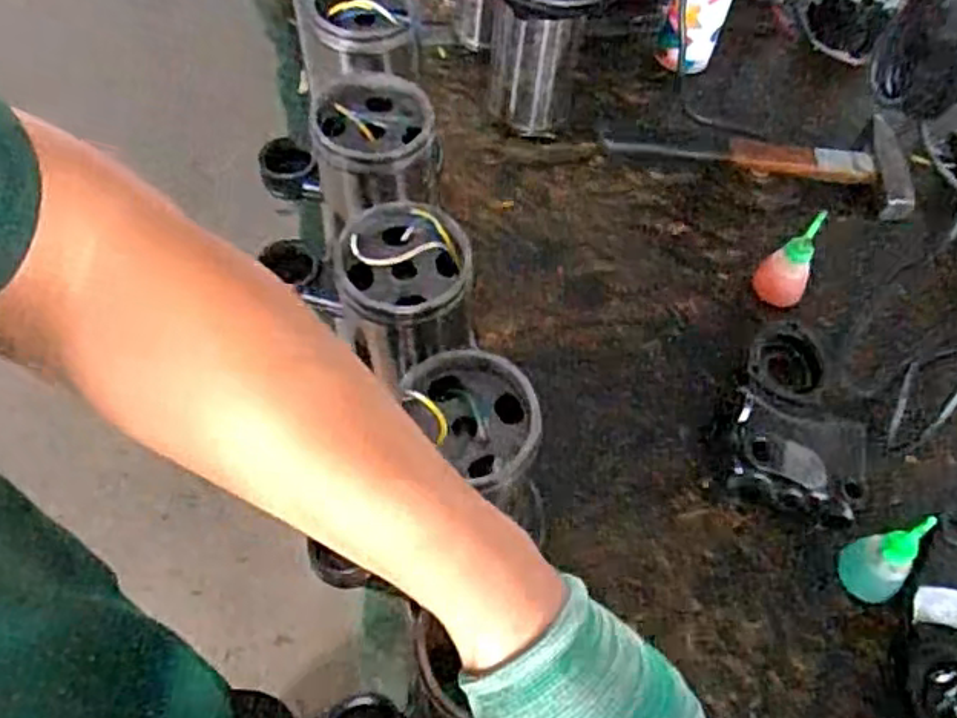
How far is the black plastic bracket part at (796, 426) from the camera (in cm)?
71.9
